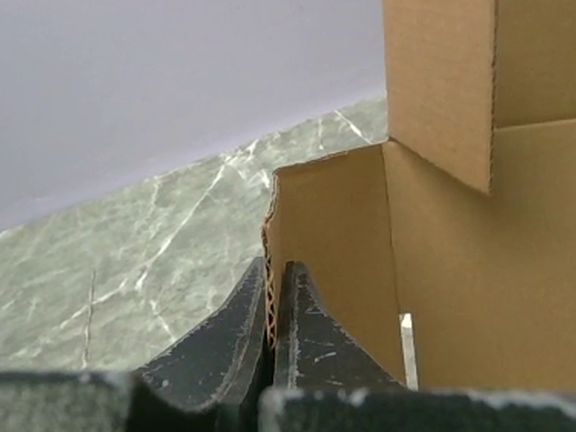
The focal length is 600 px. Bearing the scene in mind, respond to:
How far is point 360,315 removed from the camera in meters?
0.190

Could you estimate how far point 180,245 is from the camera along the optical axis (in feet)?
1.669

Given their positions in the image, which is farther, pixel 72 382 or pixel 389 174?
pixel 389 174

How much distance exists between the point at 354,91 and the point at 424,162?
433 mm

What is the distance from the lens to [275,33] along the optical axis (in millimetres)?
570

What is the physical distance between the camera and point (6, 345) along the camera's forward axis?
1.556 ft

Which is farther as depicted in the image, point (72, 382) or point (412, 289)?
point (412, 289)

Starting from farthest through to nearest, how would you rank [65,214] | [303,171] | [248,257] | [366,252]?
1. [65,214]
2. [248,257]
3. [366,252]
4. [303,171]

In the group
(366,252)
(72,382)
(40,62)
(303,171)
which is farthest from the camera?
(40,62)

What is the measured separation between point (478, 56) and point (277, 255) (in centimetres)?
7.3

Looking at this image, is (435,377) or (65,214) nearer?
(435,377)

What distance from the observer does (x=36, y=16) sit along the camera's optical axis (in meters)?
0.514

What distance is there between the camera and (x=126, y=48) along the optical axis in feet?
1.793

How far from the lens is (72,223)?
0.582m

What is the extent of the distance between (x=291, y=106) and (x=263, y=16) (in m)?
0.098

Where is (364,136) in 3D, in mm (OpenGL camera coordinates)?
(72, 75, -559)

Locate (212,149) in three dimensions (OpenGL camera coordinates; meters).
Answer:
(-0.076, 0.067, -0.613)

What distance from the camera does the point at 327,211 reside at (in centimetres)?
17.6

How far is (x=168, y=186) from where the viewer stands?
58.6 centimetres

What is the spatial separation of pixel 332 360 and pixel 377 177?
11.9 centimetres

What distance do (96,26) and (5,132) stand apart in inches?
5.32

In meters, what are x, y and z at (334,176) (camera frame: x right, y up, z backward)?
(0.014, 0.012, -0.178)

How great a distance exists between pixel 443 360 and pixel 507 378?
0.026m
